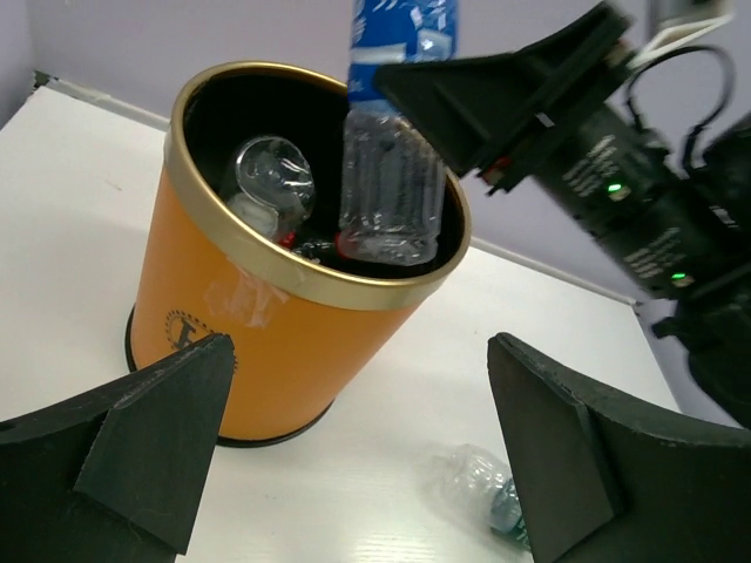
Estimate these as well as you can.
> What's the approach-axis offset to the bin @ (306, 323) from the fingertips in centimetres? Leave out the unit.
8.2
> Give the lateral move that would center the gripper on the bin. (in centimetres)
left 3.9
